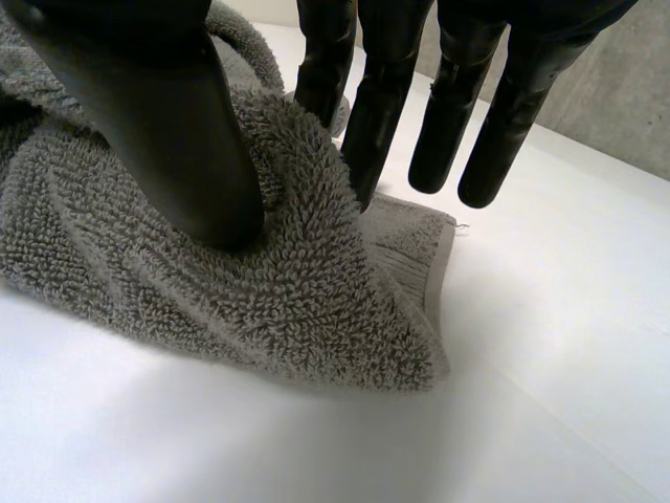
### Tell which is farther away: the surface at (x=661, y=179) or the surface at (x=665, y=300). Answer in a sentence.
Out of the surface at (x=661, y=179) and the surface at (x=665, y=300), the one further from the camera is the surface at (x=661, y=179).

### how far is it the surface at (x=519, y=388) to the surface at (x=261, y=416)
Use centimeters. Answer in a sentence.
The straight-line distance between the surface at (x=519, y=388) and the surface at (x=261, y=416) is 10.3 cm.

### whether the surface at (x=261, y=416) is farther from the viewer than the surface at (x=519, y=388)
No

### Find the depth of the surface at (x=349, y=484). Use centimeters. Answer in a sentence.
The distance from the camera to the surface at (x=349, y=484) is 11.5 cm.

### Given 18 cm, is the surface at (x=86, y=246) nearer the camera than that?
Yes

